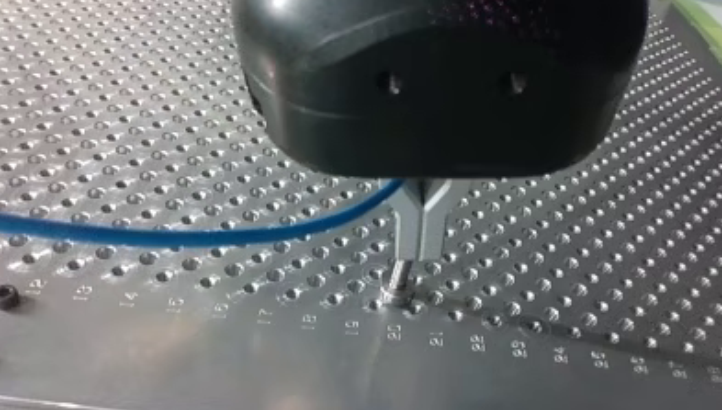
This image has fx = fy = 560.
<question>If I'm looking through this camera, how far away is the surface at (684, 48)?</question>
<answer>59.8 cm</answer>
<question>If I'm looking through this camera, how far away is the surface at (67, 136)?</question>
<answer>33.0 cm</answer>
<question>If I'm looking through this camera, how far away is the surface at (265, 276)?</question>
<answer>27.2 cm</answer>
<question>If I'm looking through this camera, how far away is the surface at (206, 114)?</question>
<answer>36.8 cm</answer>
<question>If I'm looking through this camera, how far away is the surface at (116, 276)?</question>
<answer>26.0 cm</answer>
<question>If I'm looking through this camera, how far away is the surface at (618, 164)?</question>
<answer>39.9 cm</answer>
